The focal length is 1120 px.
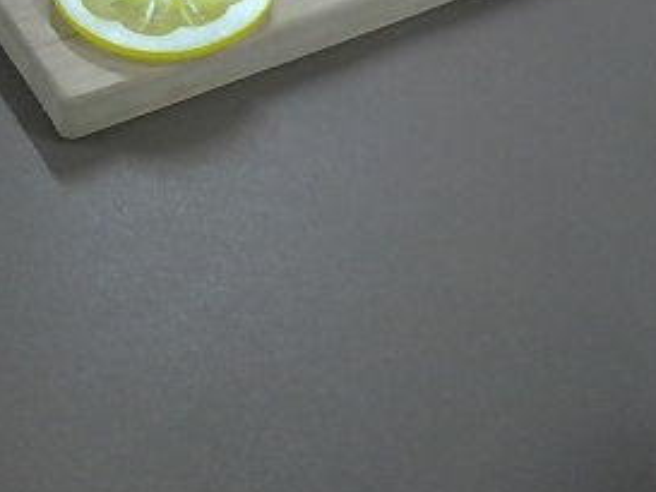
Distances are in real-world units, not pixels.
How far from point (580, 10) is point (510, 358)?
13.3 centimetres

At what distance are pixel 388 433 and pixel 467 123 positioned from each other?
0.326ft

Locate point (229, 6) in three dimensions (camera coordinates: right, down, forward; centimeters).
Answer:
(-2.6, -6.3, 28.9)

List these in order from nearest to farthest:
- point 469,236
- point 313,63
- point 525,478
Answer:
point 525,478
point 469,236
point 313,63

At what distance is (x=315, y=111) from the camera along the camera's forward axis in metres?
0.30

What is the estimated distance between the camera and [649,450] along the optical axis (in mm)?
259

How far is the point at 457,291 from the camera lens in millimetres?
277

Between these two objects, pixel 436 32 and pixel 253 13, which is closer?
pixel 253 13

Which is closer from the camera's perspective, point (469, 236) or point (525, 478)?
point (525, 478)

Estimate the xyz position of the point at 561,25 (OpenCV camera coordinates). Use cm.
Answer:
(7.2, -6.8, 34.0)

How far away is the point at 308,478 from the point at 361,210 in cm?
7.5

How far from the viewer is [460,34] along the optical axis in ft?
1.09

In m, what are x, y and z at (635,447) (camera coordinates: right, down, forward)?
(0.070, 0.046, 0.258)

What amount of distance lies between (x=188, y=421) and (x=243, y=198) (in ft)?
0.21

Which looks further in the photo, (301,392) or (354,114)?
(354,114)

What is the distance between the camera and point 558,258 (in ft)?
0.94

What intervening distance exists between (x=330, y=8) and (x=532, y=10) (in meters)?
0.07

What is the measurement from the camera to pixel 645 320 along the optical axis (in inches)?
11.01

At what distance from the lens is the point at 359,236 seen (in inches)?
11.13

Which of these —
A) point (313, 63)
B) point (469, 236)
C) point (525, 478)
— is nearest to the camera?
point (525, 478)

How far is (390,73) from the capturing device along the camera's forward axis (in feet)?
1.04

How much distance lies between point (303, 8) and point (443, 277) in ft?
0.28

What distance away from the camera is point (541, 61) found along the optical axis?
12.97 inches
